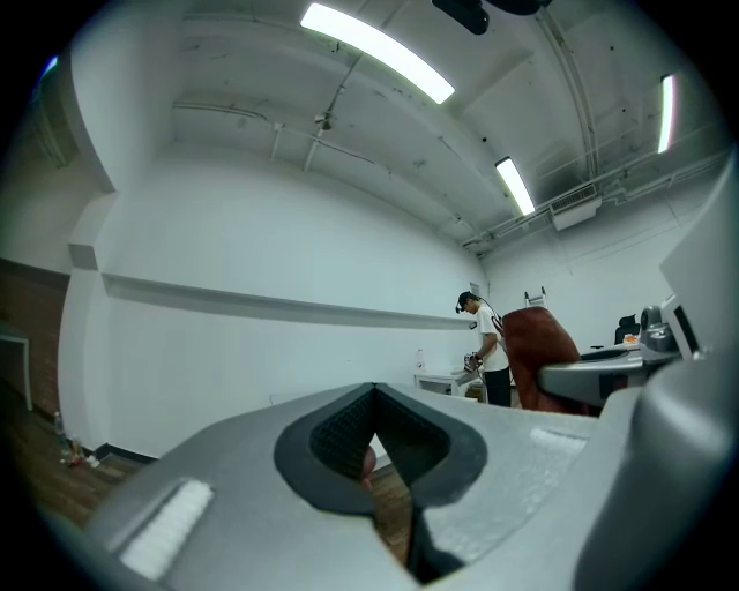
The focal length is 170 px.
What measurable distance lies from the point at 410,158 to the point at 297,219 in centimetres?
158.8

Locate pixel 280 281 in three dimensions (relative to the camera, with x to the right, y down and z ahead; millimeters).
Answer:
(-712, -119, 1270)

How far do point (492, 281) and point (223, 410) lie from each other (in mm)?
4679

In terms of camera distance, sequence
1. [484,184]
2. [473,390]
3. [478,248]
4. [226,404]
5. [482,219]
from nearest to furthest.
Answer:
[226,404] < [484,184] < [473,390] < [482,219] < [478,248]

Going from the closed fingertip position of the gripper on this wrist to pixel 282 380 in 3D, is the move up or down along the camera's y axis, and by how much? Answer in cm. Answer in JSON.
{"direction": "down", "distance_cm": 61.0}

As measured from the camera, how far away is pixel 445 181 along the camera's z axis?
212.3 cm

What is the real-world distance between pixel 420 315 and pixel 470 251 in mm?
2456

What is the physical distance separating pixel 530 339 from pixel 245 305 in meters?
1.57

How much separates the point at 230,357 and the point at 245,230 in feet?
3.29

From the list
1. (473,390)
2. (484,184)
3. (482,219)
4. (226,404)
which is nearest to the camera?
(226,404)

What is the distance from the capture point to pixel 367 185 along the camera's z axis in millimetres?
2018

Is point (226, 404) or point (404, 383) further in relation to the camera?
point (404, 383)

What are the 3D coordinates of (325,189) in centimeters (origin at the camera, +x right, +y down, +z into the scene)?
(-51.6, -119.7, 174.5)

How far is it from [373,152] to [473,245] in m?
2.68

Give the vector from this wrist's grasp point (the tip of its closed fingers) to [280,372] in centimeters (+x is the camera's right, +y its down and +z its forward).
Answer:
(-72.3, 54.6, 110.6)

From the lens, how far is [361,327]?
172.6 cm

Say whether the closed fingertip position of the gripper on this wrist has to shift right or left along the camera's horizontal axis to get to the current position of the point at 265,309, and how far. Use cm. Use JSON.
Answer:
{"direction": "left", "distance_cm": 86.2}

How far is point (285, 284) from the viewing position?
128.6 cm

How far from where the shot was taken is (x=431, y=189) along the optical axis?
2.23 metres

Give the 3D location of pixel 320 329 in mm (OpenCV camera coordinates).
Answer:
(-448, 296, 1493)

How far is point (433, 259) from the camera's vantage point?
8.295ft

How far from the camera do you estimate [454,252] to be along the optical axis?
299.9 centimetres

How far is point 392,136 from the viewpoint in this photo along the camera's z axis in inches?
60.99

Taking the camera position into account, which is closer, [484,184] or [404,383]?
[404,383]

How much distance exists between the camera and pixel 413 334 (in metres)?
2.10

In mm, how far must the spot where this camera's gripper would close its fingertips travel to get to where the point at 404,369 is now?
1971

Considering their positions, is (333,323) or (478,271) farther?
(478,271)
